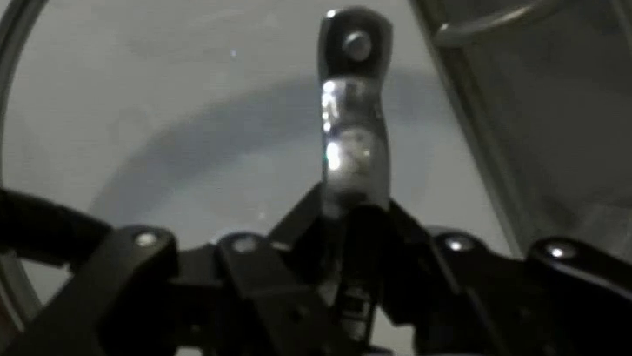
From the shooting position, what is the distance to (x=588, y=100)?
9.84 inches

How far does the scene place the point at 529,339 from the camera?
0.326 feet

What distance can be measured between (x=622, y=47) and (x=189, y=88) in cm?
15.8

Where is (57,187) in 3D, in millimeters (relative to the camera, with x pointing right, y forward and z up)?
(-92, 219, -3)

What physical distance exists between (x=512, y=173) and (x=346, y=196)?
0.390ft

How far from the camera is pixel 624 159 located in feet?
0.844

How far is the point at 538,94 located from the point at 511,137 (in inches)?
0.71

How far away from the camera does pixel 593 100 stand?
0.250m

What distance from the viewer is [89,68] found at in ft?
0.701

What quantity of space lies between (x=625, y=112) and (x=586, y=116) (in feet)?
0.049

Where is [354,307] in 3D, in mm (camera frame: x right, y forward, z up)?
(9, 154, -31)

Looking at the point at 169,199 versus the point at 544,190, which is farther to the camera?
the point at 544,190

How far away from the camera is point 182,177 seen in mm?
227

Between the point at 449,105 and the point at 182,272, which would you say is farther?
the point at 449,105

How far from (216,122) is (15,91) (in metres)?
0.071

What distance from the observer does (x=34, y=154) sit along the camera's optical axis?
21.5 centimetres

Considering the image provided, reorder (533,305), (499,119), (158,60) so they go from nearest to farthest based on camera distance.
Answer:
(533,305) < (158,60) < (499,119)

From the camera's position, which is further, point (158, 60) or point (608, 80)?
point (608, 80)

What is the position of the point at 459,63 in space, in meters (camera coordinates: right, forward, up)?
(0.051, 0.238, 0.041)

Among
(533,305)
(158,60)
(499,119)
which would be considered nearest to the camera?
(533,305)

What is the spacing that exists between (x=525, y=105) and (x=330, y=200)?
0.406 feet

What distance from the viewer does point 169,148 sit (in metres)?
0.224

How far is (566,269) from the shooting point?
0.420 feet
